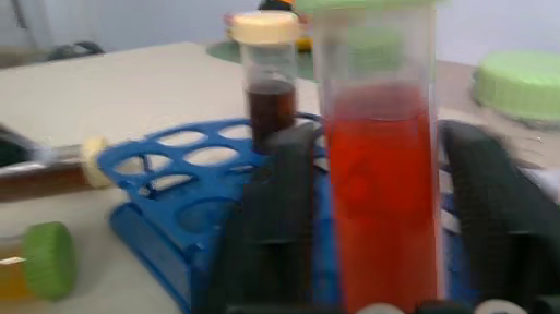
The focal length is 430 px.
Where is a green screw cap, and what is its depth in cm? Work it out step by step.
Location: (48, 246)
Opposite edges: (47, 222), (52, 299)
Apparent size = √((52 − 47)² + (299 − 222)²) = 77 px
Physical size ≈ 3.5 cm
Depth = focal length × physical size / apparent size = 430 × 3.5 / 77 = 19.5 cm
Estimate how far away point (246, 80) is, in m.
0.22
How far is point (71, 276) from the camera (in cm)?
20.0
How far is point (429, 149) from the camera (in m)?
0.11
